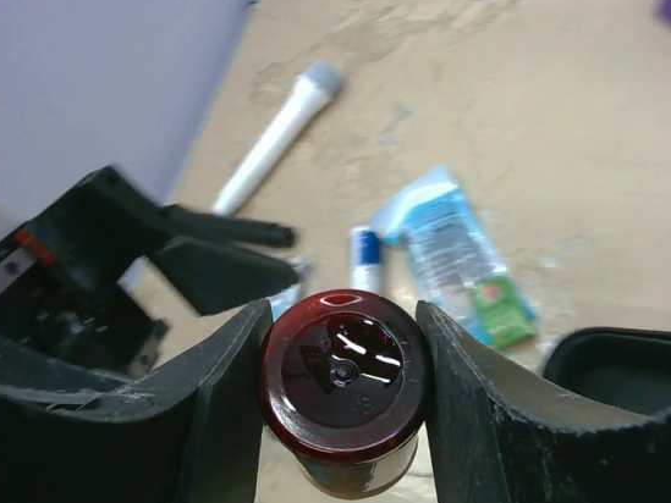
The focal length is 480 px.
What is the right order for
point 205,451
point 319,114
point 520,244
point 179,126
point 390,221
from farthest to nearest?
point 179,126, point 319,114, point 390,221, point 520,244, point 205,451

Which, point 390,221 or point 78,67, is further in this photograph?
point 78,67

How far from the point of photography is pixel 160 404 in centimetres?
7.1

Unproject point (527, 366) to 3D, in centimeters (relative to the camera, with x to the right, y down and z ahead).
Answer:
(15.7, 9.5, 38.8)

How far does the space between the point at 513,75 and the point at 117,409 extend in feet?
1.675

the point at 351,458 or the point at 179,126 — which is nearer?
the point at 351,458

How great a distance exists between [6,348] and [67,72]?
60.1 centimetres

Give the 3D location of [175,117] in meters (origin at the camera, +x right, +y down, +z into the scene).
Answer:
(-0.261, -0.218, 0.790)

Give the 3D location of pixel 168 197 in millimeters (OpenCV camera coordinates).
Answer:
(-277, -90, 803)

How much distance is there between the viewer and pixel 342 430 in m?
0.108

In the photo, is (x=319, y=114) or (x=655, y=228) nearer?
(x=655, y=228)

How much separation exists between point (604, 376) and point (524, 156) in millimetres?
209

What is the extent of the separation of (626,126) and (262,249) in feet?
1.325

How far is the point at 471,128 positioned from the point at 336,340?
0.422 m

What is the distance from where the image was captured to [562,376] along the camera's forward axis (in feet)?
1.061

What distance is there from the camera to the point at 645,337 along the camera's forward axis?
281 millimetres

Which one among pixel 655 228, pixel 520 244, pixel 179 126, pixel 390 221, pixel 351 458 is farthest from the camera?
pixel 179 126

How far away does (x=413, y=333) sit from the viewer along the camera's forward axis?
122 mm

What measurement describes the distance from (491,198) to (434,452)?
0.373 metres

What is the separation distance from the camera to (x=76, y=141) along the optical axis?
676 mm

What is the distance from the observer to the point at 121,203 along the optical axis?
0.806 ft

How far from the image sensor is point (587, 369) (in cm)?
35.9

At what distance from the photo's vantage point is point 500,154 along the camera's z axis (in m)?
0.463
